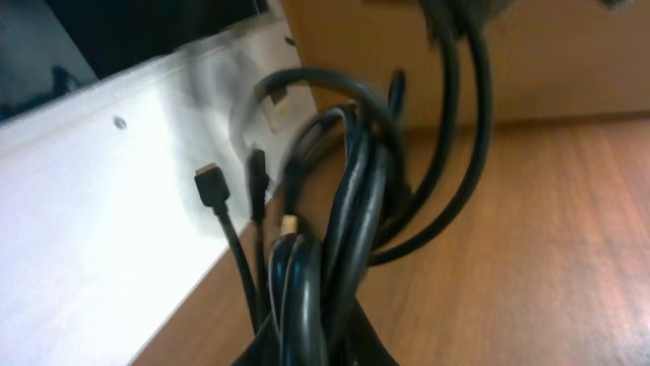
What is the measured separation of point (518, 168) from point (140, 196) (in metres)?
0.72

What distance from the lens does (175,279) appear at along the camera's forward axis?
616 millimetres

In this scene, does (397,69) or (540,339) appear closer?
(540,339)

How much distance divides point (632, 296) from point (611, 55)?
0.53 m

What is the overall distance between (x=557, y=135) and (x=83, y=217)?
913mm

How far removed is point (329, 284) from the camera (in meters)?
0.08

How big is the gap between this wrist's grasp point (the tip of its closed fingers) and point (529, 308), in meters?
0.44

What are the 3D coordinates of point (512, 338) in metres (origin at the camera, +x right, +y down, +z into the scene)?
(0.230, 0.190, 0.402)

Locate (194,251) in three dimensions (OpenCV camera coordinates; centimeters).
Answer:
(-26.1, 13.5, 65.5)

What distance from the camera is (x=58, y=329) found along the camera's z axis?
0.46m

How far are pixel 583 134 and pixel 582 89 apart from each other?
11.3 centimetres

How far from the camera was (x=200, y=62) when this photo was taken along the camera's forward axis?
0.67m

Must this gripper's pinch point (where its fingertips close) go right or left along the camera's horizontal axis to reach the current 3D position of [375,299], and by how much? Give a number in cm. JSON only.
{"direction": "right", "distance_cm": 7.8}

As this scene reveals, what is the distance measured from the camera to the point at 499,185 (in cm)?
63.9

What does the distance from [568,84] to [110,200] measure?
94.6 cm

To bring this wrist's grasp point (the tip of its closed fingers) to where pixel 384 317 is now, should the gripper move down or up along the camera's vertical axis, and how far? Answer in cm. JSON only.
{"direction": "down", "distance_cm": 16.1}

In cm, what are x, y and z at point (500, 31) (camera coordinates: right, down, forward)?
(39.0, -34.1, 73.0)

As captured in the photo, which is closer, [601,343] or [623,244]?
[601,343]

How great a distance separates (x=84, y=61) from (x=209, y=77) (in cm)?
100.0

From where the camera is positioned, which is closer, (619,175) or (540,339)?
(540,339)

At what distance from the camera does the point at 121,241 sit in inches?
21.01

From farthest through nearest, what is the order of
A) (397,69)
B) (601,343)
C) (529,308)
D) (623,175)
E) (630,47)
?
1. (397,69)
2. (630,47)
3. (623,175)
4. (529,308)
5. (601,343)

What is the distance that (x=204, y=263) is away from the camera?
67.4 centimetres

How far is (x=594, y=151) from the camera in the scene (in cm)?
63.8

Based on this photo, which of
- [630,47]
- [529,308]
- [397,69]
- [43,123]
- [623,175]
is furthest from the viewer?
[397,69]

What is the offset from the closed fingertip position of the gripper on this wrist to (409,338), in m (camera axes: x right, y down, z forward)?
(0.114, 0.174, 0.347)

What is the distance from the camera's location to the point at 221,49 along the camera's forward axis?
0.72m
